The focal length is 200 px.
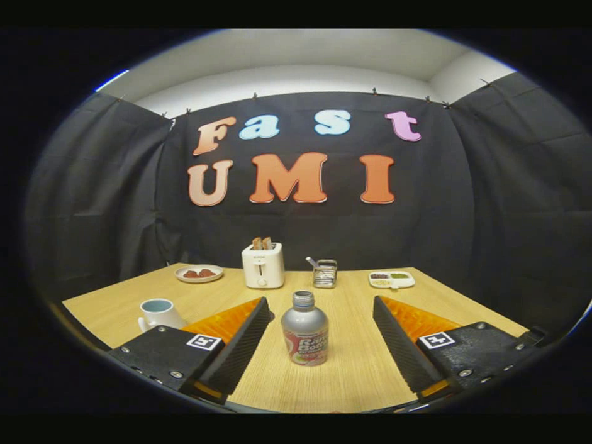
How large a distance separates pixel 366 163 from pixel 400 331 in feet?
3.142

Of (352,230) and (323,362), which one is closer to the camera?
(323,362)

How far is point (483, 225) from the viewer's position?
0.699 metres

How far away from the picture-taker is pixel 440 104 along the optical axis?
0.778m

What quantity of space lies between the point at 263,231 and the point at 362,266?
0.527 metres

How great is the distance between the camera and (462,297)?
44.3cm

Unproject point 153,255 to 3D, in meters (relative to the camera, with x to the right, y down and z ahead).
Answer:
(-0.905, 0.229, 1.022)

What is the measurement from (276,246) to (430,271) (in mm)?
793

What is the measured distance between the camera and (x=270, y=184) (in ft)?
3.251

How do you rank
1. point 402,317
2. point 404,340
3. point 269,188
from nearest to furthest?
1. point 404,340
2. point 402,317
3. point 269,188

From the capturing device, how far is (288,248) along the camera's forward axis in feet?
3.222

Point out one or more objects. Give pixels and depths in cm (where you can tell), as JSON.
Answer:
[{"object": "white toaster", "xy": [263, 265], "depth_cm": 71.9}, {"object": "small wire basket", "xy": [324, 273]}, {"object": "divided white tray", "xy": [392, 279], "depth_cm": 71.5}, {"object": "white cup", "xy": [159, 313], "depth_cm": 29.4}, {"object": "wooden table", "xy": [348, 372], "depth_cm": 25.0}, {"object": "small silver bottle", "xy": [304, 330], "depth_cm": 27.1}]

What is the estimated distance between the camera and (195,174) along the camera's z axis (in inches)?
41.88

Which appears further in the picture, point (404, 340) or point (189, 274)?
point (189, 274)

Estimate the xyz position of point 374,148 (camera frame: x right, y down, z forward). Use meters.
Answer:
(0.380, -0.424, 0.896)

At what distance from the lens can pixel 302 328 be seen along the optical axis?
271 mm

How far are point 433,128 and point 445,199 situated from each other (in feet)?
1.583

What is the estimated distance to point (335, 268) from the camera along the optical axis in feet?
2.497
